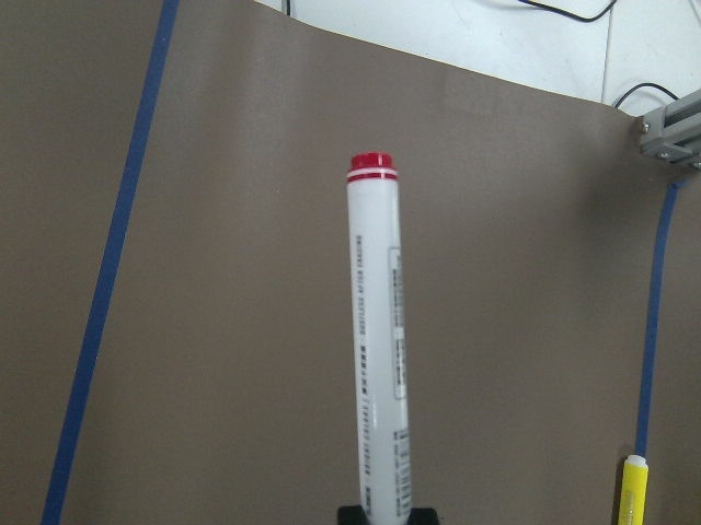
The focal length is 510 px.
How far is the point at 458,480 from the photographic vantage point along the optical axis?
0.354 m

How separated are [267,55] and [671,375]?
0.387 metres

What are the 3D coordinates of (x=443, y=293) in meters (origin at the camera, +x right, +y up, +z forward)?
(0.066, -0.021, 0.362)

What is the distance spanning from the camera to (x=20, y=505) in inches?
11.54

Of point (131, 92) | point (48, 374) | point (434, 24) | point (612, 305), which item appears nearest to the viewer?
point (48, 374)

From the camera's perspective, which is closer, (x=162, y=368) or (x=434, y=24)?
(x=162, y=368)

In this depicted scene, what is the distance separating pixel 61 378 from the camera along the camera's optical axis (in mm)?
304

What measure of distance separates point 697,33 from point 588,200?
0.303m

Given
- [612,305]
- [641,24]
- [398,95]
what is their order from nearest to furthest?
[398,95]
[612,305]
[641,24]

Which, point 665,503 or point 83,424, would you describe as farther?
point 665,503

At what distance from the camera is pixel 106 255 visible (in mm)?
315

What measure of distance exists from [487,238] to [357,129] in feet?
0.405

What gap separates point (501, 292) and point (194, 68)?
0.864 ft

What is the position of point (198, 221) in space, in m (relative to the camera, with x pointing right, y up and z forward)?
(-0.098, 0.028, 0.329)

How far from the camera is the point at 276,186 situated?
342 mm

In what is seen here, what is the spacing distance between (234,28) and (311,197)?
0.411 ft

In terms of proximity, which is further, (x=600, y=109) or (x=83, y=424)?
(x=600, y=109)

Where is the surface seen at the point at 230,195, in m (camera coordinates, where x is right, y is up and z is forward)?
(-0.079, 0.046, 0.335)

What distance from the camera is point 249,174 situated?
339 mm

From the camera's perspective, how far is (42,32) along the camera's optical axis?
1.047 ft

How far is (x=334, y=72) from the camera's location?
0.358 meters

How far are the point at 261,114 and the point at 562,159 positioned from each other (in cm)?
22.9

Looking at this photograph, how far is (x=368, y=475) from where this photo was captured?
0.447 ft
